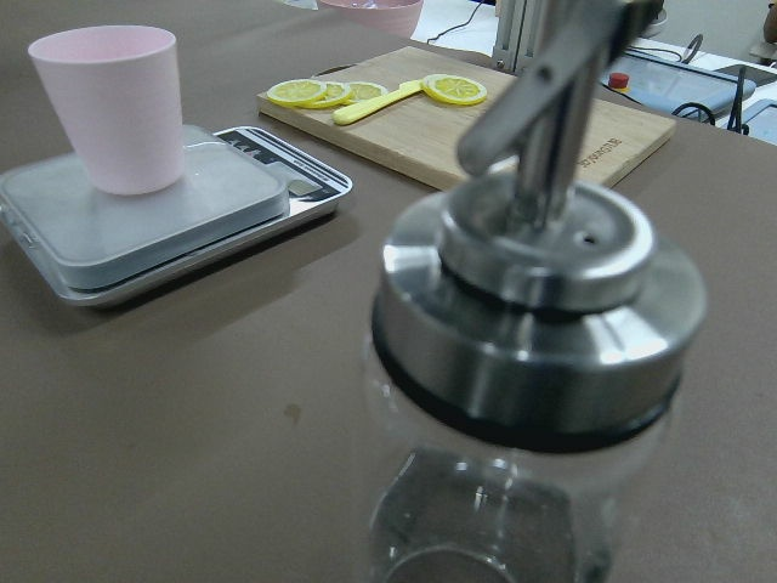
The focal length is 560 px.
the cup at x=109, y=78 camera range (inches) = 11.5
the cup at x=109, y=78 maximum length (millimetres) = 102
